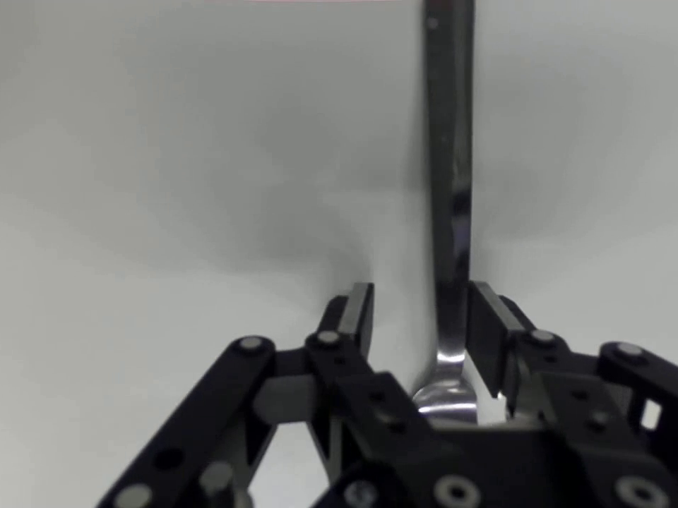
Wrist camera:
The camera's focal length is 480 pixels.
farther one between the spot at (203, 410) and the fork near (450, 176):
The fork near (450, 176)
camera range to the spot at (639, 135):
0.170m
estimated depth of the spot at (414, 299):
0.171m
